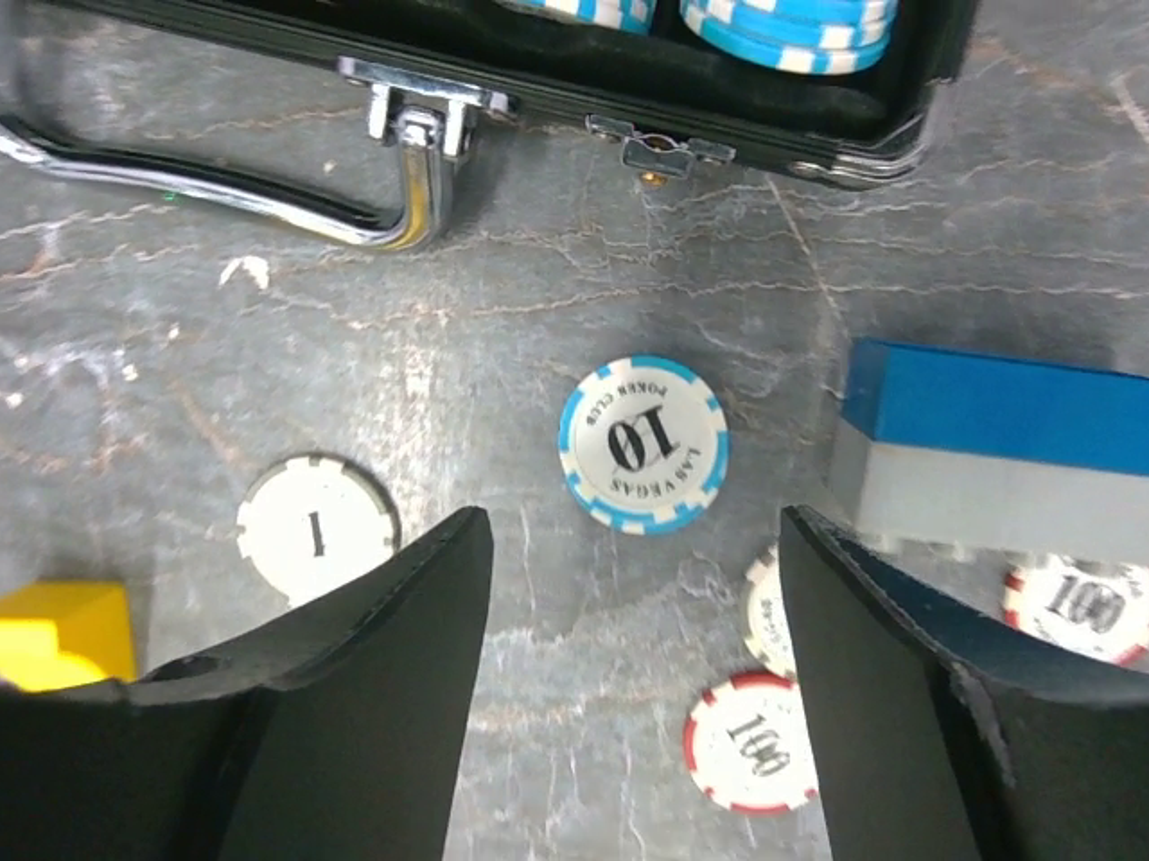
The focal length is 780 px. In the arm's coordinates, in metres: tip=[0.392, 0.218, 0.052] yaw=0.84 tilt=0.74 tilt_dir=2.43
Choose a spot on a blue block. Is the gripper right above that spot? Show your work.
Blue block: pixel (934, 399)
Going straight down, the gripper lands at: (641, 480)
Error right in the image ≈ 0.059 m
Error up in the image ≈ 0.022 m
Image right, in the arm's axes = (cos(yaw), sin(yaw)) = (cos(0.84), sin(0.84)) = (0.667, 0.745)
Image up, in the arm's axes = (-sin(yaw), cos(yaw)) = (-0.745, 0.667)
Move = error right × image right + error up × image up = 0.059 × (0.667, 0.745) + 0.022 × (-0.745, 0.667) = (0.023, 0.059) m
Goal = tip + move = (0.392, 0.218) + (0.023, 0.059) = (0.415, 0.277) m
Distance to move = √(0.023² + 0.059²) = 0.063 m
Lined up (within 0.02 m)? 0.063 ≥ 0.02, so no
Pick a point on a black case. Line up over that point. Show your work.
Black case: pixel (458, 61)
Going straight down, the gripper lands at: (641, 480)
Error right in the image ≈ -0.032 m
Error up in the image ≈ 0.085 m
Image right, in the arm's axes = (cos(yaw), sin(yaw)) = (cos(0.84), sin(0.84)) = (0.667, 0.745)
Image up, in the arm's axes = (-sin(yaw), cos(yaw)) = (-0.745, 0.667)
Move = error right × image right + error up × image up = -0.032 × (0.667, 0.745) + 0.085 × (-0.745, 0.667) = (-0.085, 0.033) m
Goal = tip + move = (0.392, 0.218) + (-0.085, 0.033) = (0.307, 0.251) m
Distance to move = √((-0.085)² + 0.033²) = 0.091 m
Lined up already (within 0.02 m)? 0.091 ≥ 0.02, so no
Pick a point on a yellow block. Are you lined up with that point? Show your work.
Yellow block: pixel (51, 635)
Going straight down, the gripper lands at: (641, 480)
Error right in the image ≈ -0.136 m
Error up in the image ≈ -0.034 m
Image right, in the arm's axes = (cos(yaw), sin(yaw)) = (cos(0.84), sin(0.84)) = (0.667, 0.745)
Image up, in the arm's axes = (-sin(yaw), cos(yaw)) = (-0.745, 0.667)
Move = error right × image right + error up × image up = -0.136 × (0.667, 0.745) + (-0.034) × (-0.745, 0.667) = (-0.065, -0.124) m
Goal = tip + move = (0.392, 0.218) + (-0.065, -0.124) = (0.327, 0.094) m
Distance to move = √((-0.065)² + (-0.124)²) = 0.140 m
Lined up (within 0.02 m)? 0.140 ≥ 0.02, so no
